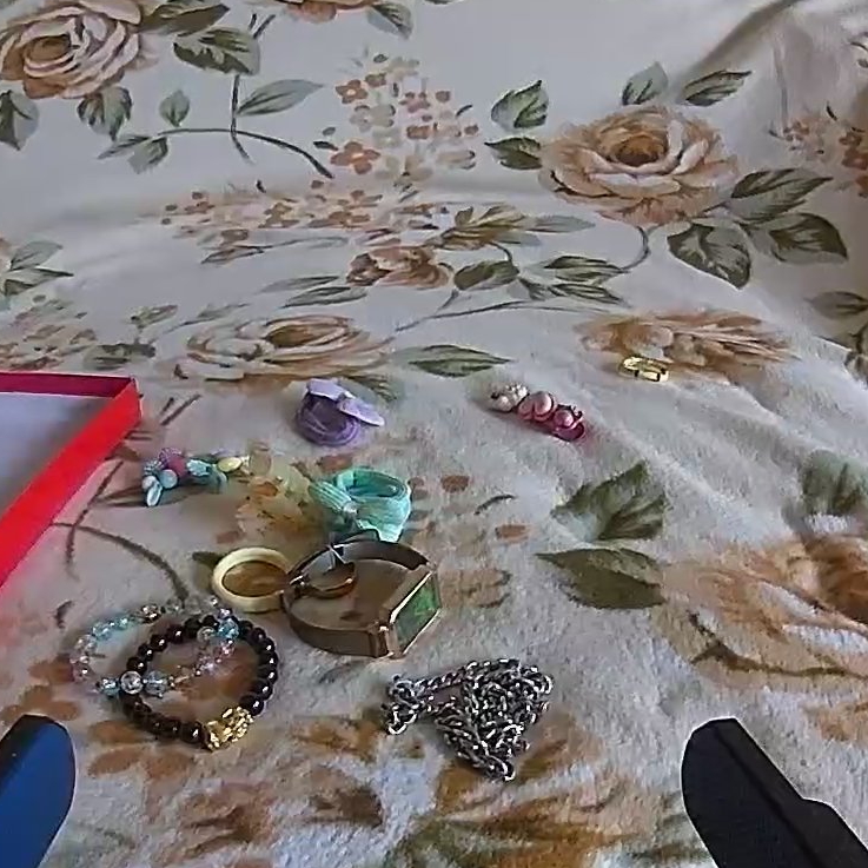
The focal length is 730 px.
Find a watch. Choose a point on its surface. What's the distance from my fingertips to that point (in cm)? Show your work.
Where the fingertips would meet: pixel (380, 710), depth: about 12.9 cm
Watch: pixel (409, 609), depth: about 27.0 cm
Ahead = object depth - fingertip depth = 27.0 - 12.9 = 14.1 cm
Right of the fingertips: about 1.2 cm
Down from the fingertips: about 0.0 cm
Straight-line distance = sqrt(ahead^2 + right^2 + down^2) = sqrt(14.1^2 + 1.2^2 + 0.0^2) = 14.2 cm
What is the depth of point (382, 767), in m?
0.22
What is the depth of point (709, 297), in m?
0.53
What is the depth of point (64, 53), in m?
0.57
